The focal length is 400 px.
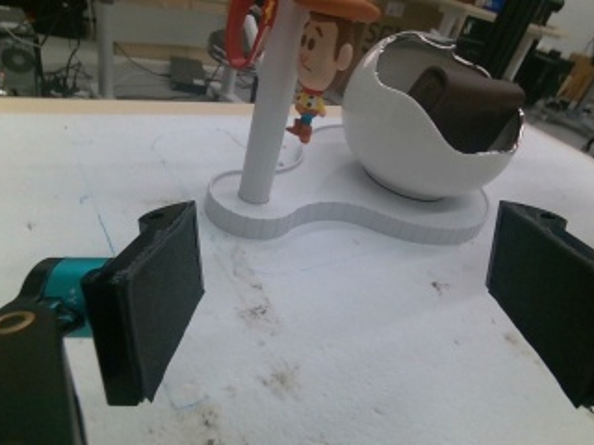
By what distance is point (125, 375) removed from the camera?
0.07 metres

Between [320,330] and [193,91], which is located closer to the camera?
[320,330]

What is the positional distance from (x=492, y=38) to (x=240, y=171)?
56.40 inches

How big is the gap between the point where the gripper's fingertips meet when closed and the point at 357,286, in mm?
128

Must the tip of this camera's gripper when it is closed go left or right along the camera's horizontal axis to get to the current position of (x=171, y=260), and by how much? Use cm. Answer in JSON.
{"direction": "left", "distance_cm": 3.9}

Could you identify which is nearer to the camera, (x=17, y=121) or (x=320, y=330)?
(x=320, y=330)

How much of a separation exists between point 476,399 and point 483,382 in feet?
0.04

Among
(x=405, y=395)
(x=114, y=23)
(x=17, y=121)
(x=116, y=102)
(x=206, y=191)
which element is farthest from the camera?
(x=114, y=23)

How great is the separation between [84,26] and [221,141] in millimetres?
2450

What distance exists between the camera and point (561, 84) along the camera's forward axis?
3473 millimetres

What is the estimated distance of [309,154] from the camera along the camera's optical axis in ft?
1.10

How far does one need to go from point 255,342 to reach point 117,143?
19.6 cm

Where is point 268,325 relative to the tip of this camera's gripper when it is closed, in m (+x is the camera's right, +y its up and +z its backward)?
(-0.027, -0.043, -0.085)

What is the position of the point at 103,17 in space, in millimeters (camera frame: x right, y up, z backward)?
(-728, 773, -1531)

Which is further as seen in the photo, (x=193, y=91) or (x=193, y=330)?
(x=193, y=91)

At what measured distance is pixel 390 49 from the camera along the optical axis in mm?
298

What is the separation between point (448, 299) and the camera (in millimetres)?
246

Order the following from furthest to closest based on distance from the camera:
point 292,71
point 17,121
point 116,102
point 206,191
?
point 116,102 → point 17,121 → point 206,191 → point 292,71

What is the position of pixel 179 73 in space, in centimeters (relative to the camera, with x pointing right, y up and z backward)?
(-62.2, 79.3, -215.2)

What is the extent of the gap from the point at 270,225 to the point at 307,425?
12.1cm

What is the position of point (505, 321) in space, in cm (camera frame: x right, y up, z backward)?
(12.8, -6.1, -24.1)

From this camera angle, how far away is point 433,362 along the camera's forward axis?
20.3 centimetres

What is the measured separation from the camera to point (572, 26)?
11.204ft

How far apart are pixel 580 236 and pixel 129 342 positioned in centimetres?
41.8

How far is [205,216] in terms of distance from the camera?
255 mm

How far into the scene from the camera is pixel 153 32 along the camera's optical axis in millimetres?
1684

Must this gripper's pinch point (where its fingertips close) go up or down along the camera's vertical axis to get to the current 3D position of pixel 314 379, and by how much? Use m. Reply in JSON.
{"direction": "down", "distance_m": 0.062}
